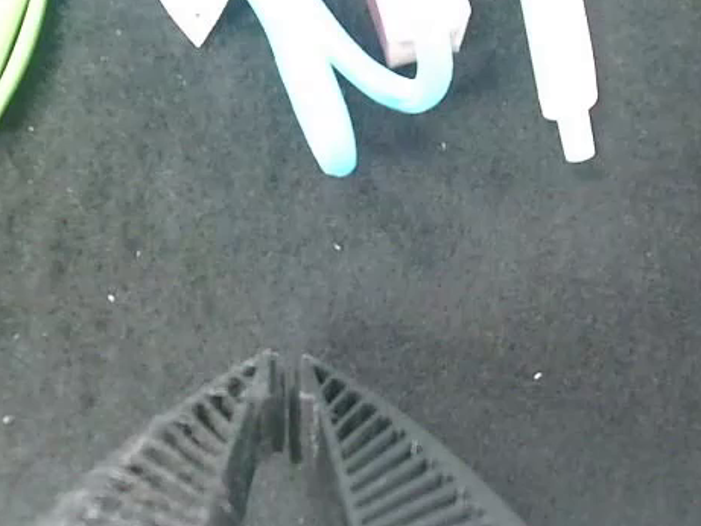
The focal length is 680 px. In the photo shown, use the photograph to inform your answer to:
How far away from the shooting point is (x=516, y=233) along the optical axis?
159 millimetres

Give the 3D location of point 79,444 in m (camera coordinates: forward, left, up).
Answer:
(0.153, 0.061, -0.041)

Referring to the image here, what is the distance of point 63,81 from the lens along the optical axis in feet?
0.533

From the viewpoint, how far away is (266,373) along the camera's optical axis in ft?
0.407

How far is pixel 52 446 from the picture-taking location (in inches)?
6.02

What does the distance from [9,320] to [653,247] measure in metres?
0.148

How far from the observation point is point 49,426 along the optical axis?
0.504 feet

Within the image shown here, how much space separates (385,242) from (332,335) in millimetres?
25

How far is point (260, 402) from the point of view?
11.7cm

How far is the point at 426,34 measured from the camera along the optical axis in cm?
15.3

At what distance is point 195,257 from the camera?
158 mm

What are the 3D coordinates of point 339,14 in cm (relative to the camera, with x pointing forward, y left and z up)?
(16.5, 0.3, 5.9)

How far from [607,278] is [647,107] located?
42 millimetres

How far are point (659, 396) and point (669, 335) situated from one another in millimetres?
14

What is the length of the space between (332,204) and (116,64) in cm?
6.0

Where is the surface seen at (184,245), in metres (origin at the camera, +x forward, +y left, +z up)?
(0.158, 0.038, 0.004)

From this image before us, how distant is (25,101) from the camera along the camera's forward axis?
0.162m

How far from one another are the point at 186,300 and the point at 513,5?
10.3cm
